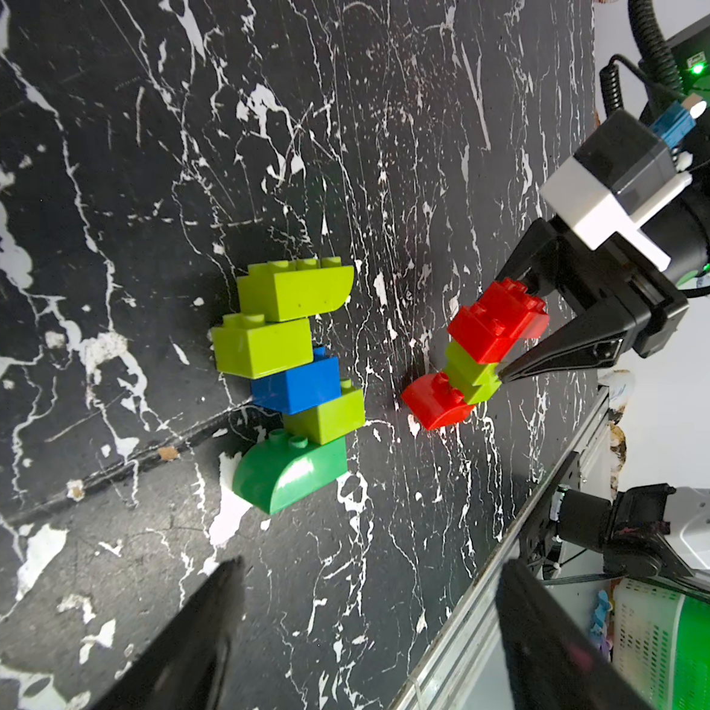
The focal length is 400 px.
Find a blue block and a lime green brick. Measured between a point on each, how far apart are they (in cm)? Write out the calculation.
Blue block: pixel (292, 390), depth ≈ 17.6 cm
Lime green brick: pixel (304, 288), depth ≈ 17.7 cm
Gap in the image plane ≈ 4.2 cm
Depth gap = 17.7 - 17.6 = 0.1 cm
Straight-line distance = sqrt(gap in the image plane^2 + depth gap^2) = sqrt(4.2^2 + 0.1^2) = 4.2 cm
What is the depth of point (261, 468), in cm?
18.3
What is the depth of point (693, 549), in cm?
40.1
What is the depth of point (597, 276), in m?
0.240
